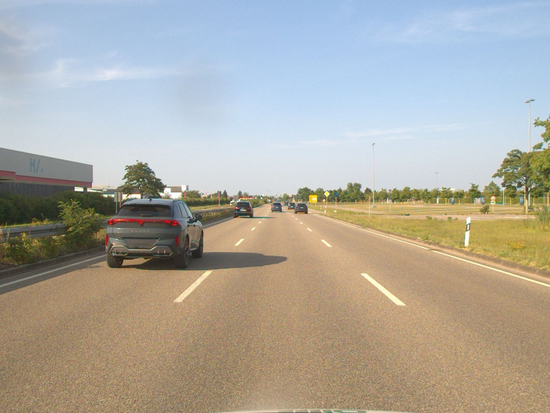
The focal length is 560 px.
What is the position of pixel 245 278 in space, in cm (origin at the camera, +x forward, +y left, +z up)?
(1152, 60, -142)

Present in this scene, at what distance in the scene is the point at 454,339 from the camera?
6369mm

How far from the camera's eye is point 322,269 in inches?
520

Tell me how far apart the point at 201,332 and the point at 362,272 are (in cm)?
681

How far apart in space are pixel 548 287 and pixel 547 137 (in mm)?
37987

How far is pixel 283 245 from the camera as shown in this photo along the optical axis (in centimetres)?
2084

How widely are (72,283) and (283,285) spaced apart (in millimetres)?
4015

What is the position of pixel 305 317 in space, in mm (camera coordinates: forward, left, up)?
(7658, -419, -1455)

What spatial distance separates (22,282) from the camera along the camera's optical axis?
1082 cm

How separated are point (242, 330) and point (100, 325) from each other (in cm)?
184

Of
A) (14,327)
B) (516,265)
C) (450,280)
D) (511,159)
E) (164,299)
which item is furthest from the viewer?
(511,159)

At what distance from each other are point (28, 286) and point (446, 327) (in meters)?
7.37

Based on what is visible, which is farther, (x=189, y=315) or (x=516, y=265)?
(x=516, y=265)

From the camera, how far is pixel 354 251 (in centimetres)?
1840

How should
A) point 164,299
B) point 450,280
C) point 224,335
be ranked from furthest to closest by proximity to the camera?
point 450,280, point 164,299, point 224,335

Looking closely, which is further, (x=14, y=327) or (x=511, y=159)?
(x=511, y=159)

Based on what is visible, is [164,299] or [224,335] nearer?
[224,335]

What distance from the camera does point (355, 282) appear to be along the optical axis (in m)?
11.1

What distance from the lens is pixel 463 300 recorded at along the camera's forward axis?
9.11 metres

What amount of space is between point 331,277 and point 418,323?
4449mm

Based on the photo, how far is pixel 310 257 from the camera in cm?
1609

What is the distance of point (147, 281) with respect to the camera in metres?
11.1

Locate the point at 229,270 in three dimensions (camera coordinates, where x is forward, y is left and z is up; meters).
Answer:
(13.00, 1.05, -1.41)
